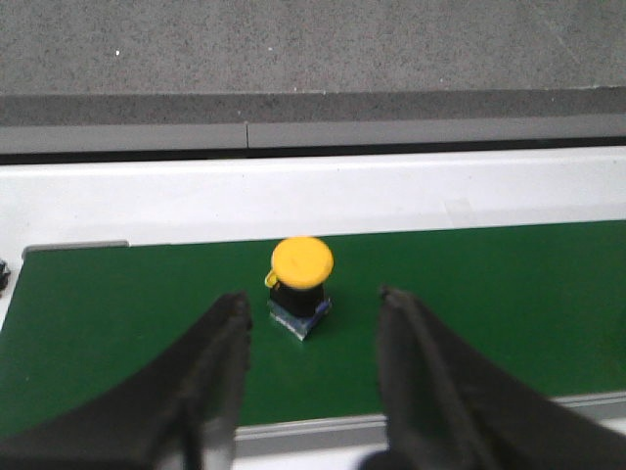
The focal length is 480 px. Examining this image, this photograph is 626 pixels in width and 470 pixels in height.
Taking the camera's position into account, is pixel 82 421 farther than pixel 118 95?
No

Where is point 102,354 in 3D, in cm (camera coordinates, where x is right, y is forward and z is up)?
(-14.3, 32.6, -9.5)

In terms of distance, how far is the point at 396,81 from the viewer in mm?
500

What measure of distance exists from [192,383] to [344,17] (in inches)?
22.36

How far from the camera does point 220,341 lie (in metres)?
0.10

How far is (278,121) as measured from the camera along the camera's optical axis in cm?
50.7

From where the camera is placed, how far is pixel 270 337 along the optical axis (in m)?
0.34

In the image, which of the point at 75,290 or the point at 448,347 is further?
the point at 75,290

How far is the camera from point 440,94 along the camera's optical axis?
0.50 m

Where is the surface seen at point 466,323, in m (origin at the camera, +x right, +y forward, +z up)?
(0.112, 0.355, -0.081)

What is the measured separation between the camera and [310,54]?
52.3 centimetres

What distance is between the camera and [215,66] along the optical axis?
19.66 inches

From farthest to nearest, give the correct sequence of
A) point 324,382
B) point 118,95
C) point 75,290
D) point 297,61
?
point 297,61
point 118,95
point 75,290
point 324,382

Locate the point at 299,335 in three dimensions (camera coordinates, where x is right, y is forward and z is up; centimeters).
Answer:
(-1.0, 33.9, -8.6)

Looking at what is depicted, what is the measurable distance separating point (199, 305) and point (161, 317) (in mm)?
27

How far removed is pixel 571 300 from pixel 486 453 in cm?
35.1

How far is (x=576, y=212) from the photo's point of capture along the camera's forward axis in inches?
20.54

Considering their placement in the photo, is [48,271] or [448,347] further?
[48,271]

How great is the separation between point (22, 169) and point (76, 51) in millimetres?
139

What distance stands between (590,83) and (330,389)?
42.9cm

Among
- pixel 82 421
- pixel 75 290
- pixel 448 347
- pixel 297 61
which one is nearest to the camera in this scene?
pixel 82 421

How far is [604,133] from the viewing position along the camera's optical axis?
1.942ft

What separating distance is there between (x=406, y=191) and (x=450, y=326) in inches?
8.10
